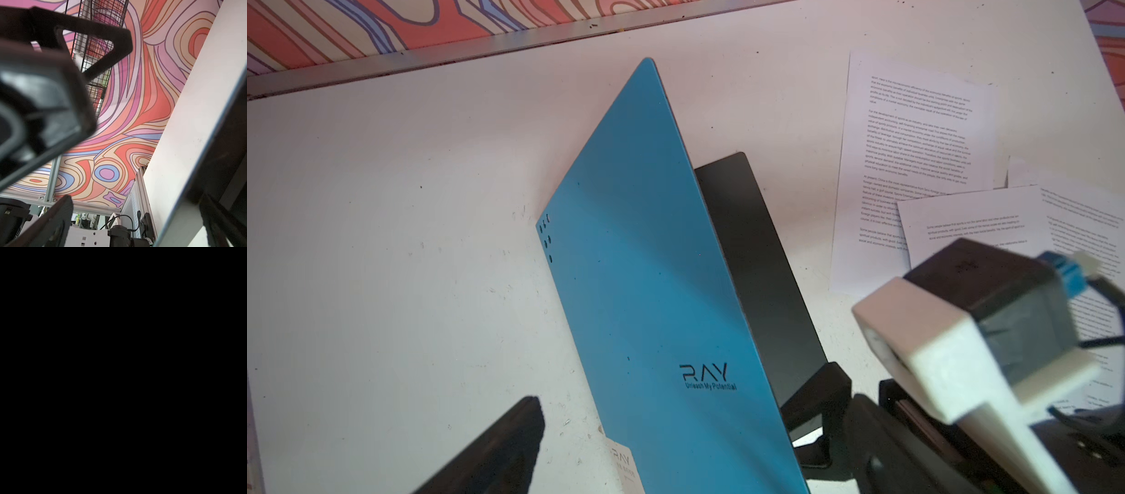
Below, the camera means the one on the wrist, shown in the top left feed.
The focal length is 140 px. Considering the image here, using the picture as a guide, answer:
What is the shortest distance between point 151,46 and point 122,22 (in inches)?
4.82

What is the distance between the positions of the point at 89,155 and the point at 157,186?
32.0cm

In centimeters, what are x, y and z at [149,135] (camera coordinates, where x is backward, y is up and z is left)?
(-61.0, -5.2, -11.7)

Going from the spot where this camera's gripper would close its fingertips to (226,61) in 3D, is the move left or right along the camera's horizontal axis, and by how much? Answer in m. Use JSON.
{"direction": "right", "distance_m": 0.242}

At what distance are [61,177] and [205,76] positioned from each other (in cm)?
69.2

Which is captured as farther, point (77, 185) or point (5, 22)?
point (77, 185)

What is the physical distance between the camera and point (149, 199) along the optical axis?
492 mm

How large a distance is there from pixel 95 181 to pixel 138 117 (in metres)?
0.363

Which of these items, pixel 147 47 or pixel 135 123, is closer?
pixel 147 47

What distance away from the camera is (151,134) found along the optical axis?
1.990 ft

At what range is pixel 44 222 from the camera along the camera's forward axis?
0.241ft

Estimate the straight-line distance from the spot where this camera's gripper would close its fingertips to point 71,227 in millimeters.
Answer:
324

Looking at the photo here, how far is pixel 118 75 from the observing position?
1.708ft

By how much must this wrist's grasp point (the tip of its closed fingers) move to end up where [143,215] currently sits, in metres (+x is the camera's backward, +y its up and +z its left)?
(-0.390, -0.253, -0.065)

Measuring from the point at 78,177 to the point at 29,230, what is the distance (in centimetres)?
65.1

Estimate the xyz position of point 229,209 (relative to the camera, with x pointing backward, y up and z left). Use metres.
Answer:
(-0.216, -0.134, -0.177)

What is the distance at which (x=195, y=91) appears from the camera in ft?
1.311

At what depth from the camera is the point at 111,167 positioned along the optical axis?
660 mm

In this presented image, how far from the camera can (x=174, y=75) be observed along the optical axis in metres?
0.523

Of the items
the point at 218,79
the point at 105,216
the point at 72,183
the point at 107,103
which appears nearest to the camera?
the point at 218,79

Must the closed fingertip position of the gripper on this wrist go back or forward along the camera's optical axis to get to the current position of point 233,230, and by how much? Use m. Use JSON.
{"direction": "back", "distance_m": 0.034}

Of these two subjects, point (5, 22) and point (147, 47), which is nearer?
point (5, 22)

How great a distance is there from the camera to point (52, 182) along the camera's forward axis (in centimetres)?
63.4

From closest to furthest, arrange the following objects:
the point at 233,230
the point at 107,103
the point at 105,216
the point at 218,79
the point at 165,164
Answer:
the point at 233,230 < the point at 218,79 < the point at 165,164 < the point at 107,103 < the point at 105,216

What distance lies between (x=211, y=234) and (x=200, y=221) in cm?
13.3

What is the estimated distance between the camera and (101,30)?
10.7 centimetres

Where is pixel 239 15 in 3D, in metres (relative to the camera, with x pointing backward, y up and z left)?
(-0.312, 0.246, -0.283)
